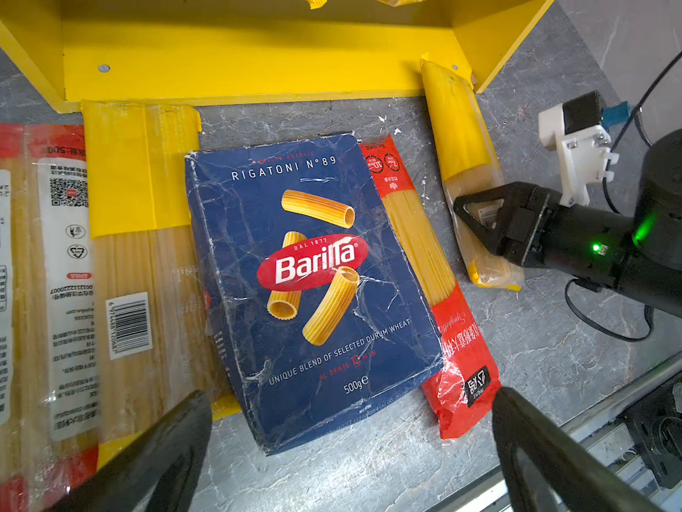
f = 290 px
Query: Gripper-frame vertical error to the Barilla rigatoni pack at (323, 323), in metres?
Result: Go 0.051 m down.
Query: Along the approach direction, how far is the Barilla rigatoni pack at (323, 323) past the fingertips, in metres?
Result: About 0.102 m along the axis.
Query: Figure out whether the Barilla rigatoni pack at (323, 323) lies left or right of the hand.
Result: left
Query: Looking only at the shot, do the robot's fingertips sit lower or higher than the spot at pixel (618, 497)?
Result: The robot's fingertips are higher in the shot.
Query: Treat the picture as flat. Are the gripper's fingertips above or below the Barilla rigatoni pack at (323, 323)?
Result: In the picture, the gripper's fingertips are below the Barilla rigatoni pack at (323, 323).
